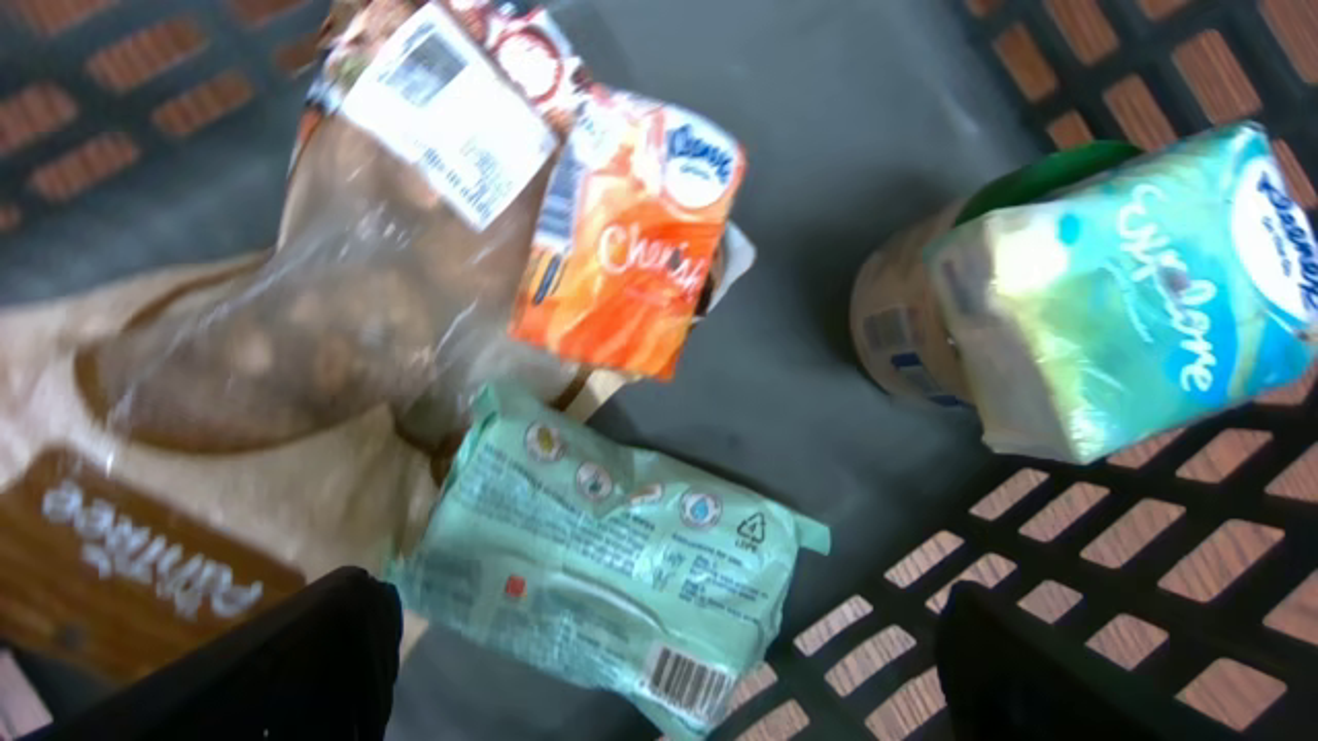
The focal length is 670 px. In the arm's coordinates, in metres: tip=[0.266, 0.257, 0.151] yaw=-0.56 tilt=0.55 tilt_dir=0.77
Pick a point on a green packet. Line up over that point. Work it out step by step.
Green packet: at (616, 546)
Spot straight below the gripper: (607, 513)
Error right in the picture ≈ 0.003 m
Error up in the picture ≈ -0.010 m
Picture right, in the arm's axes = (cos(yaw), sin(yaw)) = (cos(-0.56), sin(-0.56)) = (0.847, -0.531)
Picture up, in the arm's axes = (-sin(yaw), cos(yaw)) = (0.531, 0.847)
Move = error right * picture right + error up * picture up = 0.003 * (0.847, -0.531) + (-0.010) * (0.531, 0.847) = (-0.003, -0.010) m
Goal = tip + move = (0.266, 0.257) + (-0.003, -0.010) = (0.263, 0.247) m
Distance to move = sqrt((-0.003)^2 + (-0.010)^2) = 0.010 m
Lined up before moving (within 0.02 m)? 0.010 < 0.02, so yes
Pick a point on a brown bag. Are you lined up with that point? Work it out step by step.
Brown bag: at (227, 392)
Spot straight below the gripper: (607, 513)
Error right in the picture ≈ -0.101 m
Error up in the picture ≈ 0.033 m
Picture right, in the arm's axes = (cos(yaw), sin(yaw)) = (cos(-0.56), sin(-0.56)) = (0.847, -0.531)
Picture up, in the arm's axes = (-sin(yaw), cos(yaw)) = (0.531, 0.847)
Move = error right * picture right + error up * picture up = -0.101 * (0.847, -0.531) + 0.033 * (0.531, 0.847) = (-0.068, 0.082) m
Goal = tip + move = (0.266, 0.257) + (-0.068, 0.082) = (0.198, 0.339) m
Distance to move = sqrt((-0.068)^2 + 0.082^2) = 0.107 m
Lined up (within 0.02 m)? 0.107 >= 0.02, so no
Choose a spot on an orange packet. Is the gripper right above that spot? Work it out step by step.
Orange packet: at (627, 245)
Spot straight below the gripper: (607, 513)
Error right in the picture ≈ 0.002 m
Error up in the picture ≈ 0.073 m
Picture right, in the arm's axes = (cos(yaw), sin(yaw)) = (cos(-0.56), sin(-0.56)) = (0.847, -0.531)
Picture up, in the arm's axes = (-sin(yaw), cos(yaw)) = (0.531, 0.847)
Move = error right * picture right + error up * picture up = 0.002 * (0.847, -0.531) + 0.073 * (0.531, 0.847) = (0.040, 0.061) m
Goal = tip + move = (0.266, 0.257) + (0.040, 0.061) = (0.306, 0.318) m
Distance to move = sqrt(0.040^2 + 0.061^2) = 0.073 m
Lined up (within 0.02 m)? 0.073 >= 0.02, so no
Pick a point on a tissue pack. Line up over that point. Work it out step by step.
Tissue pack: at (1123, 289)
Spot straight below the gripper: (607, 513)
Error right in the picture ≈ 0.095 m
Error up in the picture ≈ 0.054 m
Picture right, in the arm's axes = (cos(yaw), sin(yaw)) = (cos(-0.56), sin(-0.56)) = (0.847, -0.531)
Picture up, in the arm's axes = (-sin(yaw), cos(yaw)) = (0.531, 0.847)
Move = error right * picture right + error up * picture up = 0.095 * (0.847, -0.531) + 0.054 * (0.531, 0.847) = (0.109, -0.005) m
Goal = tip + move = (0.266, 0.257) + (0.109, -0.005) = (0.375, 0.252) m
Distance to move = sqrt(0.109^2 + (-0.005)^2) = 0.109 m
Lined up before moving (within 0.02 m)? 0.109 >= 0.02, so no
